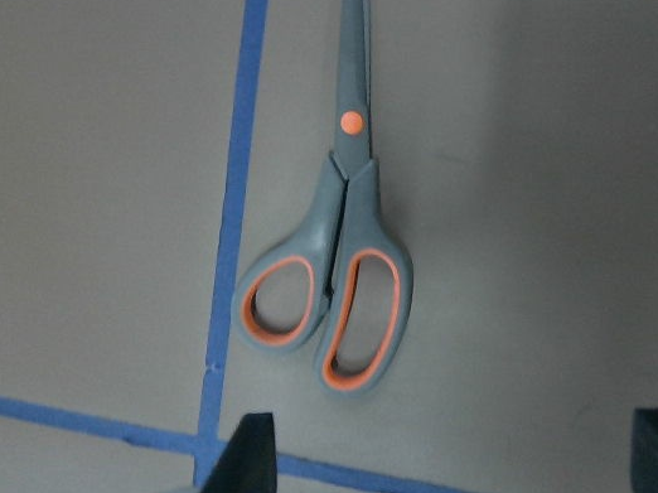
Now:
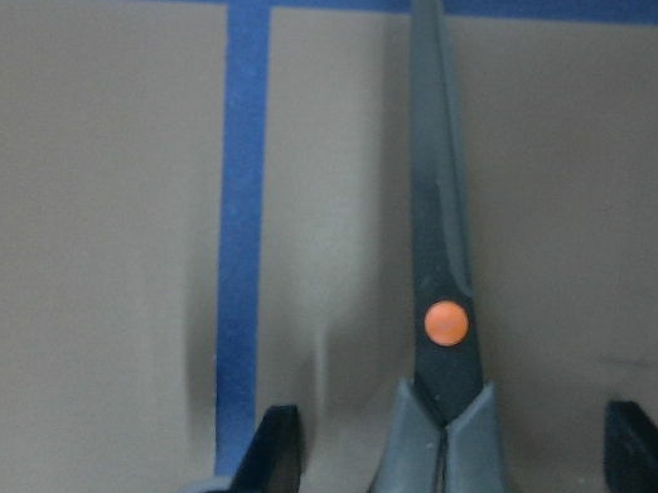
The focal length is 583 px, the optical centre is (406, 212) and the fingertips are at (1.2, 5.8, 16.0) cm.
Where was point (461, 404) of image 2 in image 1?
[356, 166]
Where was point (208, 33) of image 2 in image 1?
out of view
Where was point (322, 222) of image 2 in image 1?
[292, 66]
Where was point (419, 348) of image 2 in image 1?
[336, 135]
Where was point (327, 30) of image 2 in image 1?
out of view
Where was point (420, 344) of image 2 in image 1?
[337, 133]
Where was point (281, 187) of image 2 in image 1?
[272, 44]
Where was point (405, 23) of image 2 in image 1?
out of view
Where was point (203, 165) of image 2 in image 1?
[231, 28]
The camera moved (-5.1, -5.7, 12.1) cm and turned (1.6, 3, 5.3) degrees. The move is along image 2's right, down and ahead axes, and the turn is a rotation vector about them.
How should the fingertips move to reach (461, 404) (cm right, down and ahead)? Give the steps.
In image 1: (356, 166)
Lens distortion: small
Without the rotation = (356, 166) rotated by (-1.6, -3, -5.3) degrees = (322, 188)
Shift in y = 188 - 404 = -216 px
Pixels from centre = 188 - 212 = -24 px
Depth = (focal length × move down - pixels from centre × move ahead) / shift = (583 × (-5.7) - (-24) × 12.1) / (-216) = (-3323.1 - (-290.4)) / (-216) = -3032.7 / (-216) = 14.0 cm
Right of the camera = (x - centre x) × depth / focal length = (461 - 406) × 14.0 / 583 = 1.3 cm
Down from the camera = (y - centre y) × depth / focal length = (404 - 212) × 14.0 / 583 = 4.6 cm
From the fingertips = (right, down, depth) - fingertips = (1.3, 4.6, 14.0) - (1.2, 5.8, 16.0) = (0.1, -1.2, -2.0) cm
Between the fingers? maybe
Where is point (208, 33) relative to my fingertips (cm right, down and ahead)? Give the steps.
In image 1: out of view, so can't triangulate
Depth ≈ 14.3 cm
Right of the camera = (x - centre x) × depth / focal length = (208 - 406) × 14.3 / 583 = -4.9 cm
Down from the camera = (y - centre y) × depth / focal length = (33 - 212) × 14.3 / 583 = -4.4 cm
From the fingertips = (right, down, depth) - fingertips = (-4.9, -4.4, 14.3) - (1.2, 5.8, 16.0) = (-6.1, -10.2, -1.7) cm
Between the fingers? no
